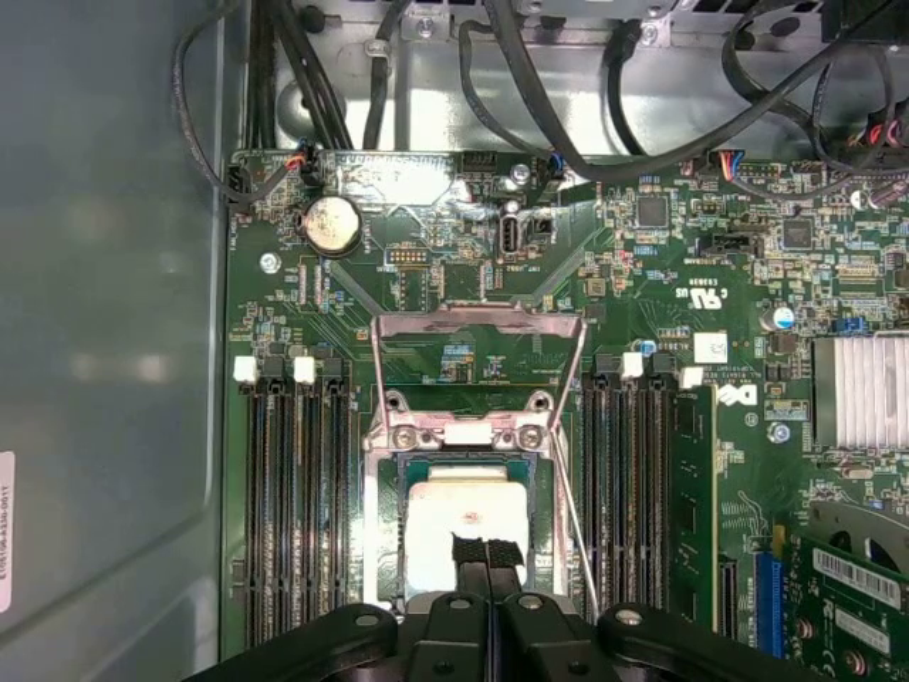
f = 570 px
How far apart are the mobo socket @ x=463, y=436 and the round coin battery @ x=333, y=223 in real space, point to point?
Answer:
about 9.2cm
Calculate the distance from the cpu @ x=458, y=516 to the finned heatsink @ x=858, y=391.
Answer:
about 15.6cm
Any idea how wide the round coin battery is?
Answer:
about 2.1cm
